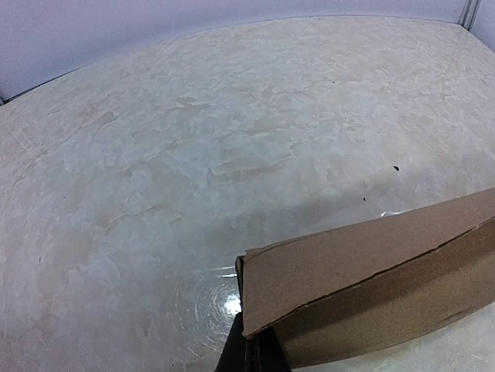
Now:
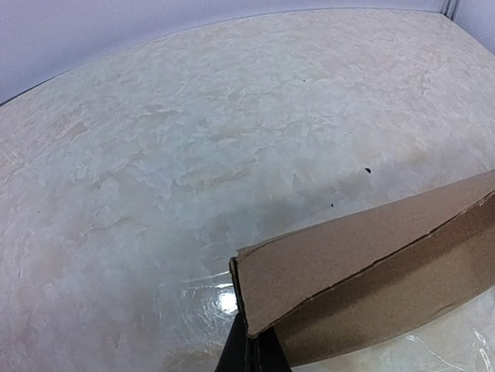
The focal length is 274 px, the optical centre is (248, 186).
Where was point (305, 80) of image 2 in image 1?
[334, 81]
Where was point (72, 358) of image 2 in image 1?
[95, 346]
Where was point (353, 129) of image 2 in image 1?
[381, 130]
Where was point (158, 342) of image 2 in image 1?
[191, 330]
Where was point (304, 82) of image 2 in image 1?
[333, 83]
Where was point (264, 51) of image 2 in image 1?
[293, 52]
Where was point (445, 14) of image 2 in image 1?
[462, 25]
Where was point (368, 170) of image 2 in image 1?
[396, 168]
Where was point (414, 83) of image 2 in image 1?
[436, 89]
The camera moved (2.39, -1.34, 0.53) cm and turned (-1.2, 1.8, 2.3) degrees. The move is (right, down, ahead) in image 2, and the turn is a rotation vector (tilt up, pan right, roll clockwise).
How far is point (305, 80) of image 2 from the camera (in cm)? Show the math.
Match in image 1: (334, 81)
Lens distortion: too large to triangulate
Estimated depth ≈ 31.1 cm
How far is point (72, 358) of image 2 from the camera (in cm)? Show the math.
Match in image 1: (95, 346)
Lens distortion: too large to triangulate
Estimated depth ≈ 16.3 cm
